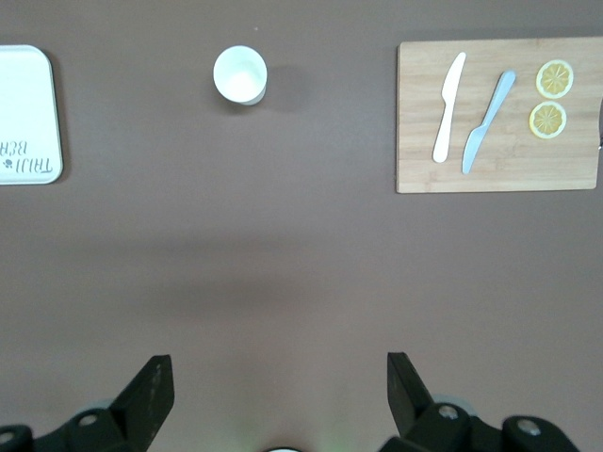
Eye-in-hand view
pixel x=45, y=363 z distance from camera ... 26.2 in
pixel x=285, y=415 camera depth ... 26.5 in
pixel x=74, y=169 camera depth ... 24.2 in
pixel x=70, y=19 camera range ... 22.9 in
